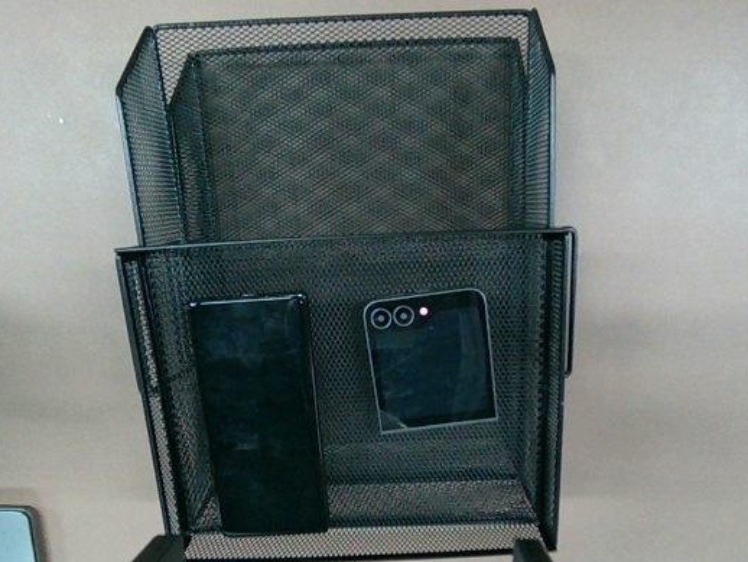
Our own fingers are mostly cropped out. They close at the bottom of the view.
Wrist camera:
[request] Say whether the arm needs to shift left or right to align with the slab.
[A] left [B] right
[reply] A
[request] how far do the fingers have to go forward to get to the slab
[A] 308 mm [B] 175 mm [C] 543 mm [D] 99 mm
[reply] B
